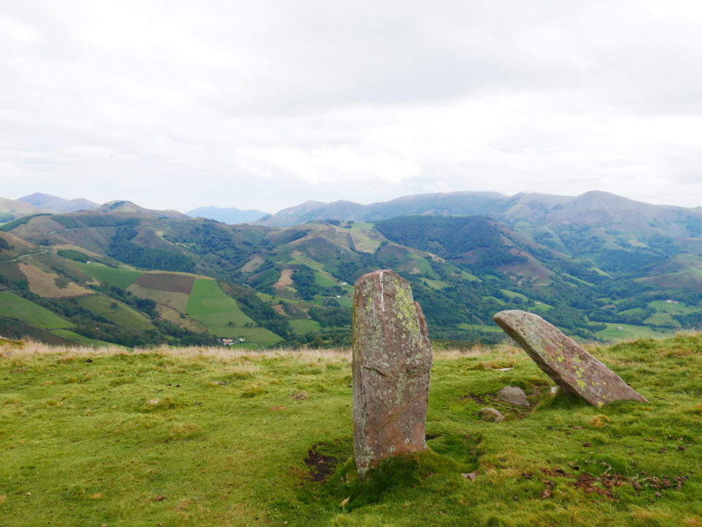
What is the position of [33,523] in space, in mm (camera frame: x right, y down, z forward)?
(-6204, 5084, 7035)

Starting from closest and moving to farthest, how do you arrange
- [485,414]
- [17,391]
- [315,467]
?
[315,467] → [485,414] → [17,391]

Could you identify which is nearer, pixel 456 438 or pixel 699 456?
pixel 699 456

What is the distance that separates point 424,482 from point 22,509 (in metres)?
8.43

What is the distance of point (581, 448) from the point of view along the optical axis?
325 inches

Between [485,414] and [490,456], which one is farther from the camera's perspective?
[485,414]

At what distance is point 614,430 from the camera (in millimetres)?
8914

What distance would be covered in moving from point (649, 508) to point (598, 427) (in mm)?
3856

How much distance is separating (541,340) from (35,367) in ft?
75.7

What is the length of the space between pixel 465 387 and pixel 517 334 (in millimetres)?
4114

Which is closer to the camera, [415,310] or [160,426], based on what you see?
[415,310]

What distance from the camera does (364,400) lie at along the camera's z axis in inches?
328

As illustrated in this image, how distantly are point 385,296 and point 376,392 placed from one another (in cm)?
230

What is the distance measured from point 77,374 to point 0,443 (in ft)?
25.7

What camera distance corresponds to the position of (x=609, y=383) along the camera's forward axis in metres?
11.0

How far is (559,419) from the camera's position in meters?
10.0

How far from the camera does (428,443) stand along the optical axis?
31.2ft

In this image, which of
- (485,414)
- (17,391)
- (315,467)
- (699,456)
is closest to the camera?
(699,456)

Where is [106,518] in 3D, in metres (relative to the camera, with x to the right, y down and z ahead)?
(-4.92, 5.13, 7.23)

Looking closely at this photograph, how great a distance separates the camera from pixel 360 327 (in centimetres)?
880

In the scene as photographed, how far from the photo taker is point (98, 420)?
12.3m

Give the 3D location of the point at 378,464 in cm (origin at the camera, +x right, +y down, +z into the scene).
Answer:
(64, 462, 825)

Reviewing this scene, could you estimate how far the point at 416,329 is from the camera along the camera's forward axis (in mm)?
8984
